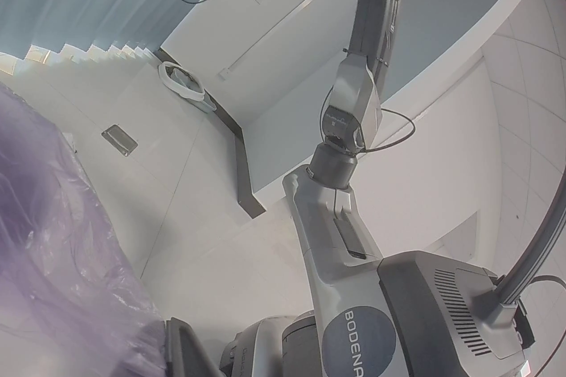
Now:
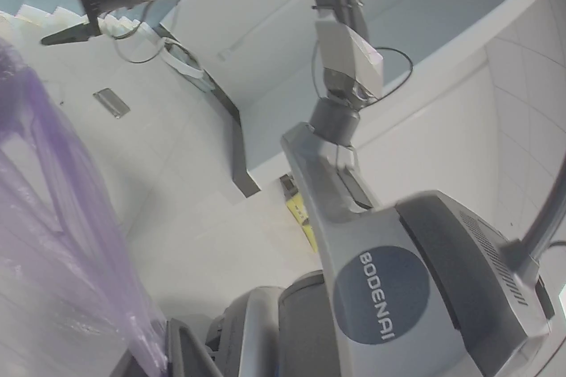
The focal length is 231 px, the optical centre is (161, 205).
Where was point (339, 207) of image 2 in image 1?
[333, 261]
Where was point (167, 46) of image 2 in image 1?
[168, 70]
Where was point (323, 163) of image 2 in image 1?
[322, 211]
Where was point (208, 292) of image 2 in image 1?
[220, 318]
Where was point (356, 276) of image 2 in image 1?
[340, 330]
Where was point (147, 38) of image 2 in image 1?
[149, 64]
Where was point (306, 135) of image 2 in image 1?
[306, 180]
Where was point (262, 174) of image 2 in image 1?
[267, 196]
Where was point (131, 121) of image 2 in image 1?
[138, 156]
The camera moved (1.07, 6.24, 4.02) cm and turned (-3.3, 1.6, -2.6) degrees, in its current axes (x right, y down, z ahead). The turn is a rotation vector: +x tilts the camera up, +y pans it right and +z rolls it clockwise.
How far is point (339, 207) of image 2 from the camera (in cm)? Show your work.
Match in image 1: (333, 261)
Lens distortion: too large to triangulate
Depth ≈ 21.1 cm
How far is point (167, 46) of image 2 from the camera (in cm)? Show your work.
Match in image 1: (168, 70)
Lens distortion: too large to triangulate
Depth ≈ 157.1 cm
